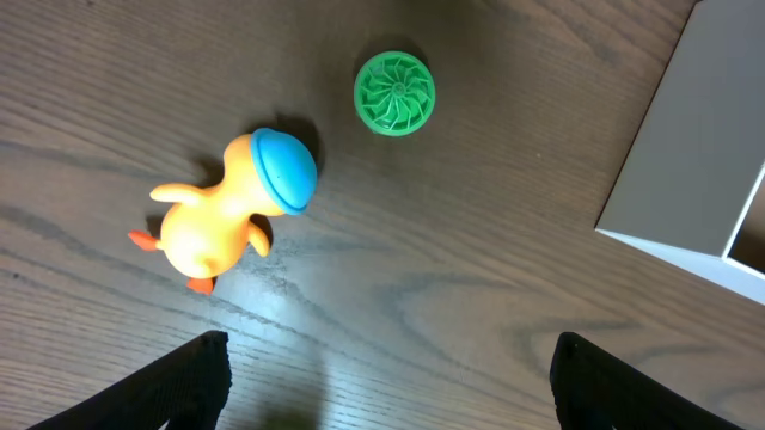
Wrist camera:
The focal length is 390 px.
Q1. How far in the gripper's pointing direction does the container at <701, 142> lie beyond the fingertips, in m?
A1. ~0.140 metres

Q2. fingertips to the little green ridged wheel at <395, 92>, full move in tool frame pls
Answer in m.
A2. Right: 0.007 metres; up: 0.035 metres; forward: 0.177 metres

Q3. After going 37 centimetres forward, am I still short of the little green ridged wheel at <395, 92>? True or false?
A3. False

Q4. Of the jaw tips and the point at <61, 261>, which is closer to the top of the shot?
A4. The point at <61, 261>

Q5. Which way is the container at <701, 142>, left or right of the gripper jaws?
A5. Right

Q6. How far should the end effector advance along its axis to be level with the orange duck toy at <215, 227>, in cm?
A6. ~12.6 centimetres

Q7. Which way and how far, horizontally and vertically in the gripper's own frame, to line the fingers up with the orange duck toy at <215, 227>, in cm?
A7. Left: 9.7 centimetres; down: 3.2 centimetres

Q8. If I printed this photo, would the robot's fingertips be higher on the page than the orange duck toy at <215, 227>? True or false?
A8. False

